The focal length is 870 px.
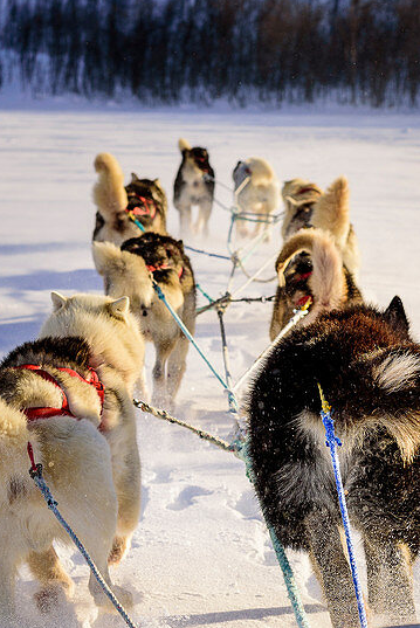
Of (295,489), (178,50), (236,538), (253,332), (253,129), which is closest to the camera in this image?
(295,489)

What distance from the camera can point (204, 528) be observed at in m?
2.87

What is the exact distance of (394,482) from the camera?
1955 millimetres

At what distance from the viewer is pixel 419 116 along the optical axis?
78.7 ft

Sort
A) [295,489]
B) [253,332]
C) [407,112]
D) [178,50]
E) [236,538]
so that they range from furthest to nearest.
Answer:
[178,50], [407,112], [253,332], [236,538], [295,489]

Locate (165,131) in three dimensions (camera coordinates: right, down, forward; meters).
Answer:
(-1.00, -4.17, 20.67)

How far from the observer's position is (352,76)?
98.1 ft

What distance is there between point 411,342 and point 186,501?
1306mm

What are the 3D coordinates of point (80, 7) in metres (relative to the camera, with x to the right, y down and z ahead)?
(-5.86, -13.92, 41.80)

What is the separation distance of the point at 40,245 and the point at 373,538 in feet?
21.0

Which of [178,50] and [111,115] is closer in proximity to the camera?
[111,115]

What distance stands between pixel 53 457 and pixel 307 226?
3.99 meters

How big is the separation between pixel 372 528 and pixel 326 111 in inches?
1014

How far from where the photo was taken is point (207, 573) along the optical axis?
2.56 metres

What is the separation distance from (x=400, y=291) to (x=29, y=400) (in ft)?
14.1

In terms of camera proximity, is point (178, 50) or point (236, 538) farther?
point (178, 50)

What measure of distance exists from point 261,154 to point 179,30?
21.8 metres

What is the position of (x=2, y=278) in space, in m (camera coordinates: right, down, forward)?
(-1.54, -0.25, 6.70)

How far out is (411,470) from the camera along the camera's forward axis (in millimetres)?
1985

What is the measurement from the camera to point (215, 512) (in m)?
2.98

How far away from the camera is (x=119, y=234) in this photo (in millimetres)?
5180

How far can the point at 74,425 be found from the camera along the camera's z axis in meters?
2.10
